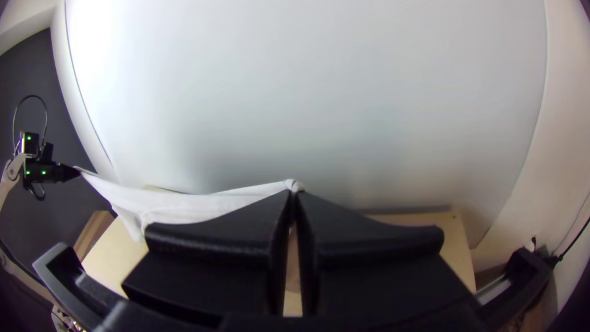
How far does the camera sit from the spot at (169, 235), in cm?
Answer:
~3.7cm
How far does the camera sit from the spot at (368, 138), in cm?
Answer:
~43.9cm
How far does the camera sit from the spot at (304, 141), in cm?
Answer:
~48.0cm
